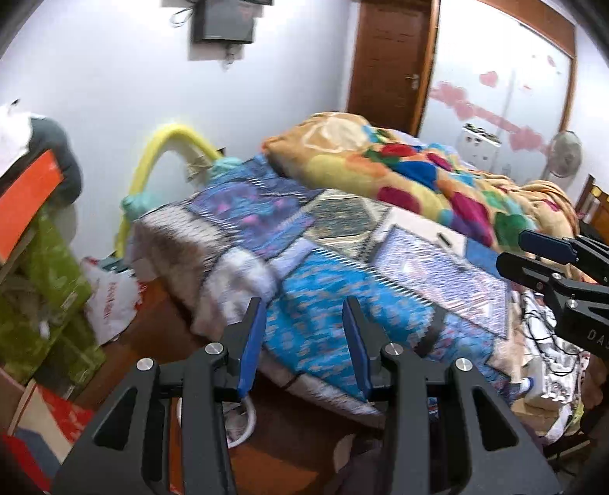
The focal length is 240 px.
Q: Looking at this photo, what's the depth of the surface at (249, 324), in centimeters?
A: Its depth is about 9.5 centimeters.
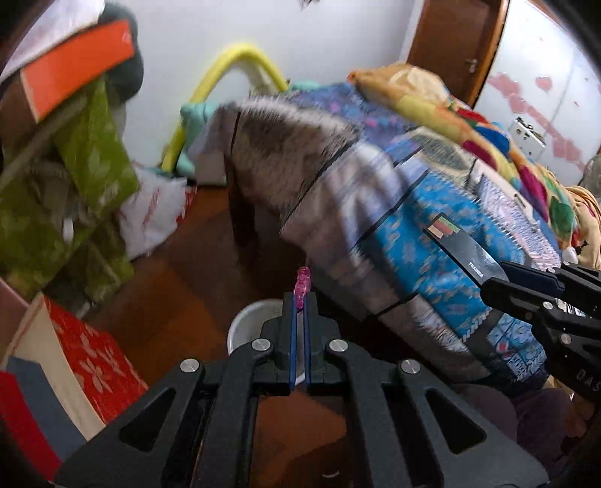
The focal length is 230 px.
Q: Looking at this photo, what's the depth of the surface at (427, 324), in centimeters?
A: Its depth is about 30.6 centimeters.
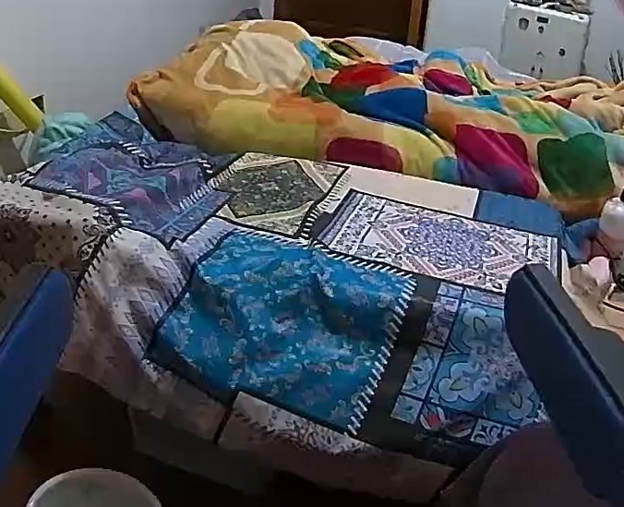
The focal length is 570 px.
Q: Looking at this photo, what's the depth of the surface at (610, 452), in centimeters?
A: Its depth is about 8.7 centimeters.
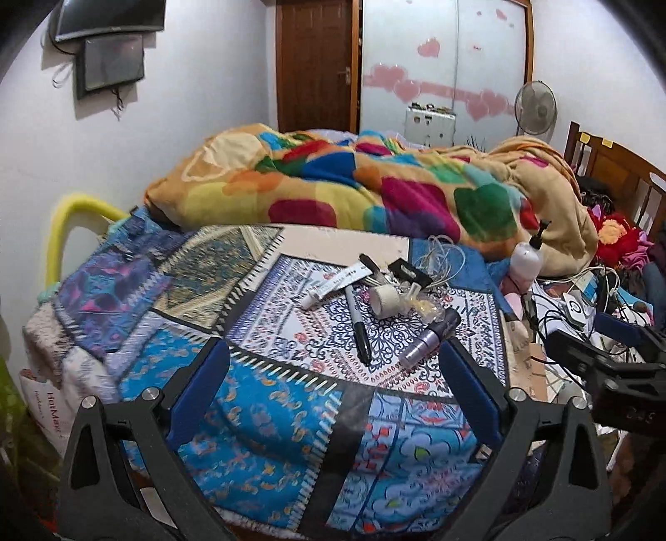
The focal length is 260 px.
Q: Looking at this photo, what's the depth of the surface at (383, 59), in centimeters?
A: Its depth is about 149.2 centimeters.
